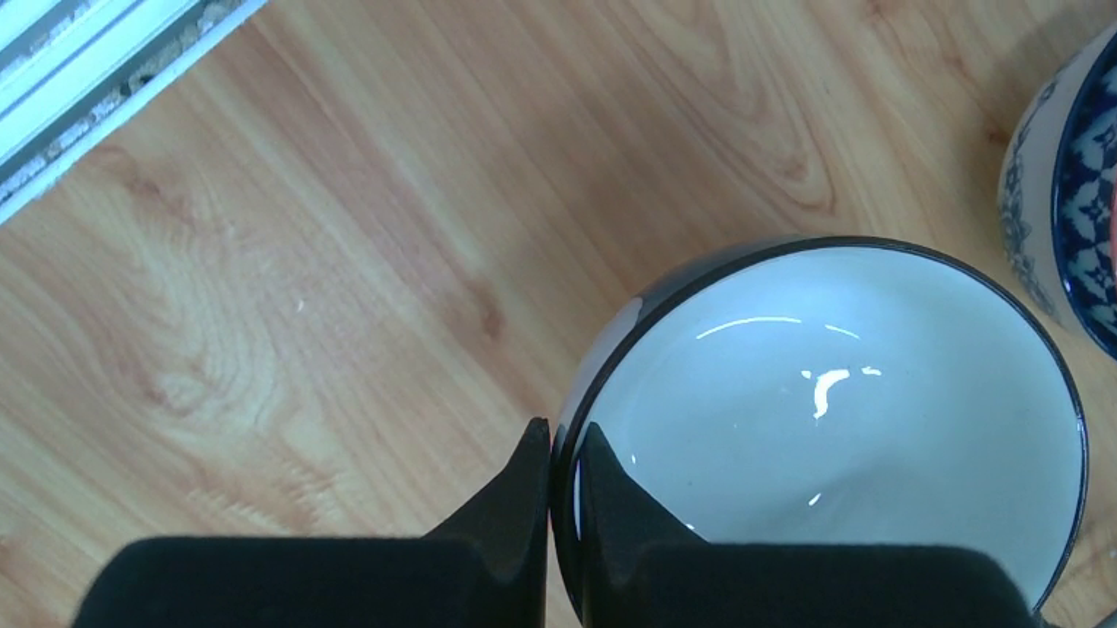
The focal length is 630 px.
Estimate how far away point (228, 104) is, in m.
0.184
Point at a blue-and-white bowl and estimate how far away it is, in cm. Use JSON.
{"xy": [1059, 174], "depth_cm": 16.8}
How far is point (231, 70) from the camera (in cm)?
18.3
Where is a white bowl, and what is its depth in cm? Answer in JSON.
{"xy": [830, 400], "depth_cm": 15.4}
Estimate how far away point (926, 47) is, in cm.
21.1
